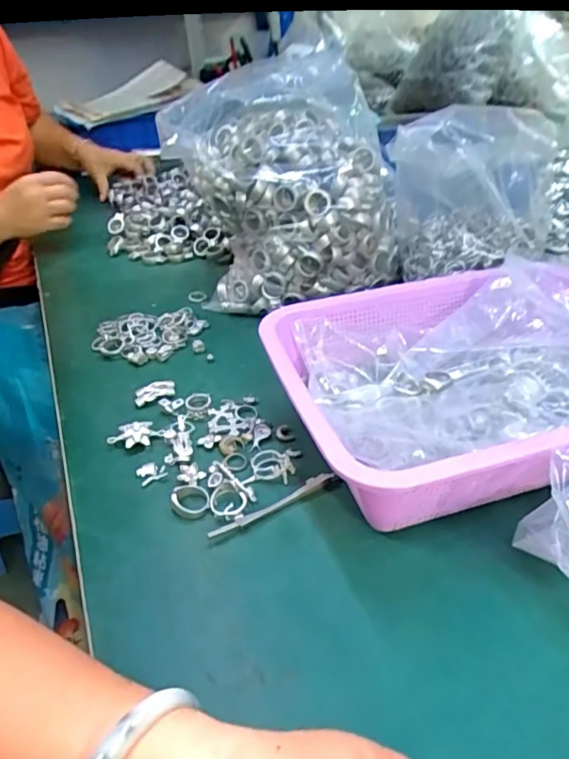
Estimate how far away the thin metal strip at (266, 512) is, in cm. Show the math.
Edge pixels: (208, 538), (334, 474)
Actual size ≈ 10.1 cm
Size in pixels = √((334 − 208)² + (538 − 474)²) = 141 px
Focal length ≈ 550 px
Depth = focal length × actual size / size in pixels = 550 × 10.1 / 141 = 39.4 cm
